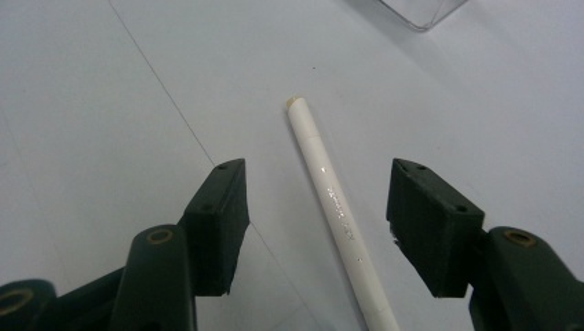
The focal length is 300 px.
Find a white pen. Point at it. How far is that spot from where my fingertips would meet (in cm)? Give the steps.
Where the fingertips would meet: at (315, 182), depth ≈ 11.2 cm
White pen: at (335, 207), depth ≈ 15.2 cm
Ahead = object depth − fingertip depth = 15.2 − 11.2 = 4.0 cm
Right of the fingertips ≈ 1.3 cm
Down from the fingertips ≈ 1.5 cm
Straight-line distance = √(ahead² + right² + down²) = √(4.0² + 1.3² + 1.5²) = 4.5 cm
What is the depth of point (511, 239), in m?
0.065
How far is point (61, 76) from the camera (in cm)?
19.5
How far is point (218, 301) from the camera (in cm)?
14.7
